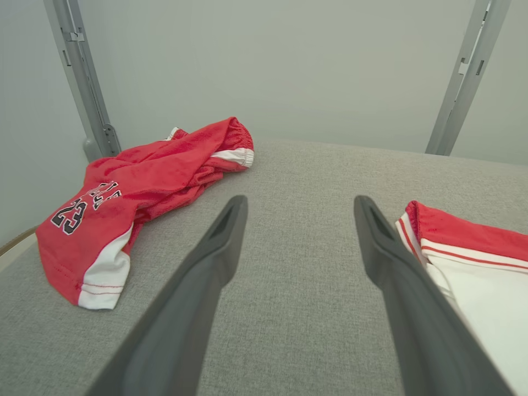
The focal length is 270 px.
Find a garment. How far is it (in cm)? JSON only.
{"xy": [146, 182], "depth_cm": 27.3}
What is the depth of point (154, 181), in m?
0.280
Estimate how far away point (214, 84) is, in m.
0.735
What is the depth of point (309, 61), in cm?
67.7
